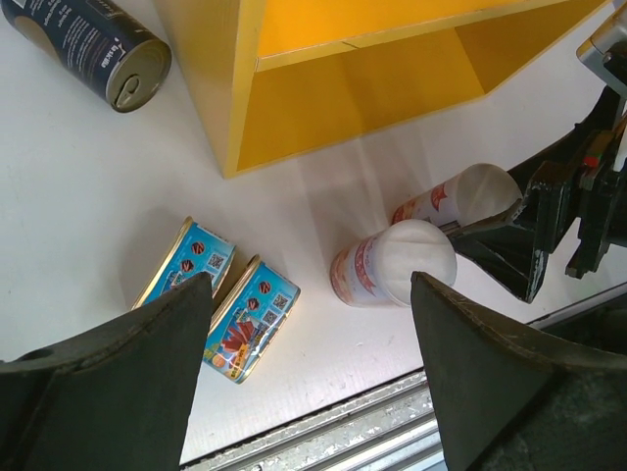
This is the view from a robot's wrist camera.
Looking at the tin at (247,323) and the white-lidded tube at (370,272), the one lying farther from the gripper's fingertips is the tin.
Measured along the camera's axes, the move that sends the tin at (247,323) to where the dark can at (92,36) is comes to 121mm left, 227mm up and 10mm back.
